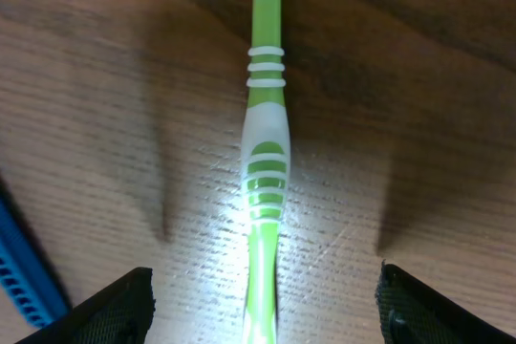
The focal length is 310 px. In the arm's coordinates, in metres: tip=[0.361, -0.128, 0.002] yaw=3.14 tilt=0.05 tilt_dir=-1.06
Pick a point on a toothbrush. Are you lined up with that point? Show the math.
Toothbrush: pixel (266, 139)
Where the gripper would land: (255, 275)
Error right in the image ≈ 0.002 m
Error up in the image ≈ 0.046 m
Image right, in the arm's axes = (cos(yaw), sin(yaw)) = (cos(3.14), sin(3.14)) = (-1.000, 0.002)
Image up, in the arm's axes = (-sin(yaw), cos(yaw)) = (-0.002, -1.000)
Move = error right × image right + error up × image up = 0.002 × (-1.000, 0.002) + 0.046 × (-0.002, -1.000) = (-0.002, -0.046) m
New position = tip + move = (0.361, -0.128) + (-0.002, -0.046) = (0.359, -0.174) m
Length of the move = √((-0.002)² + (-0.046)²) = 0.046 m
Lined up (within 0.02 m)? 0.046 ≥ 0.02, so no
